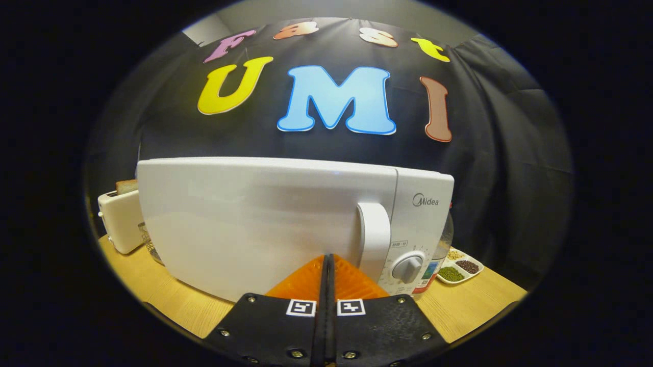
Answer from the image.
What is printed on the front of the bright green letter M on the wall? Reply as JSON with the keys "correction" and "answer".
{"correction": "The letter M is blue, not green.", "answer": "Nothing is seen printed on it."}
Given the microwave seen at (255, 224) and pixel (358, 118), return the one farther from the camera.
Pixel (358, 118)
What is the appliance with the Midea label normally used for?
It is normally used for heating or cooking food.
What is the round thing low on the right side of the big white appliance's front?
It is a control knob.
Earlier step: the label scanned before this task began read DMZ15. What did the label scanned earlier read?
It read DMZ15.
